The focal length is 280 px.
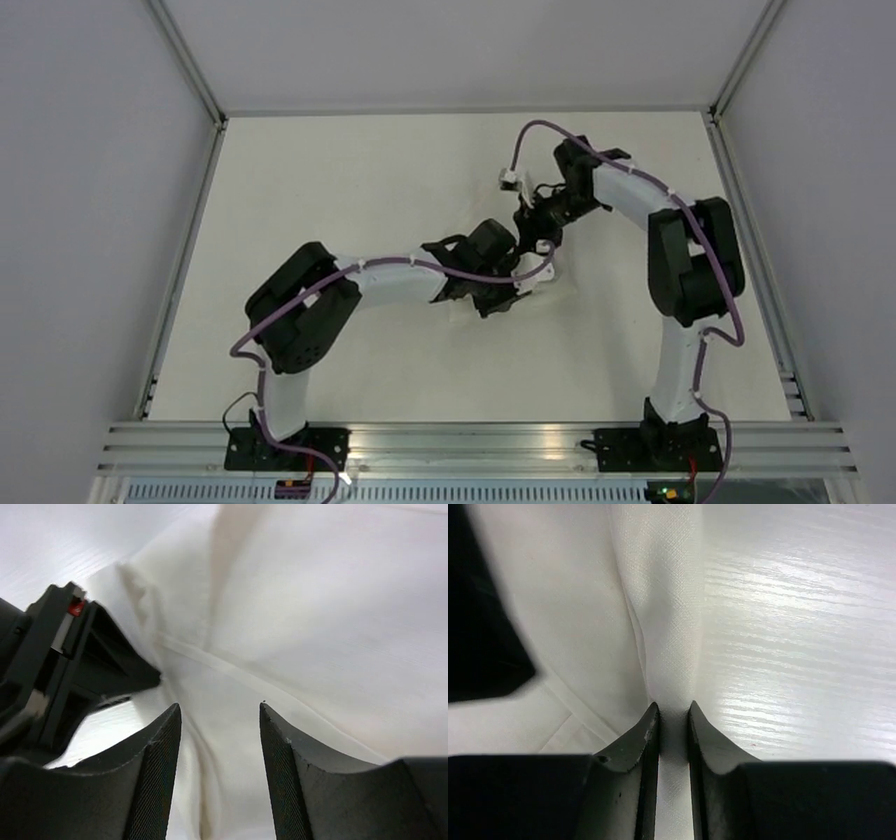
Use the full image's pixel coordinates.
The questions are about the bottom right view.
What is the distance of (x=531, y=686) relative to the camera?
0.152 m

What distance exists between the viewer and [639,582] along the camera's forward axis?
132 millimetres

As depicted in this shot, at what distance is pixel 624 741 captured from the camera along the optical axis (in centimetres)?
9.2

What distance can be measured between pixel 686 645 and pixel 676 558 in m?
0.041

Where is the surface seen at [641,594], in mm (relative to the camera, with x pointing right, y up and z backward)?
(-17, 38, -134)

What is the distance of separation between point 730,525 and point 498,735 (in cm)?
17.1

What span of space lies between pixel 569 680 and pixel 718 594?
0.303ft

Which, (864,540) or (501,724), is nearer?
(864,540)

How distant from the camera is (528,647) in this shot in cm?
14.8

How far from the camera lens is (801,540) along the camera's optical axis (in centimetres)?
13.4

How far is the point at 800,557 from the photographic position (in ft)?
0.444

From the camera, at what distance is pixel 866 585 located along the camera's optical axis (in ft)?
0.452

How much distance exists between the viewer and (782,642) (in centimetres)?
14.5

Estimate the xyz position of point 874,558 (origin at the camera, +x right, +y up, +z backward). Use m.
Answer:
(0.099, 0.057, -0.135)

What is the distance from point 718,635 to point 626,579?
0.177ft

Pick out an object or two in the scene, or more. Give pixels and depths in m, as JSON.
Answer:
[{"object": "napkin", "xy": [665, 609], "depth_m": 0.135}]

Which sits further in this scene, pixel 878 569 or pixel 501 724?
pixel 501 724
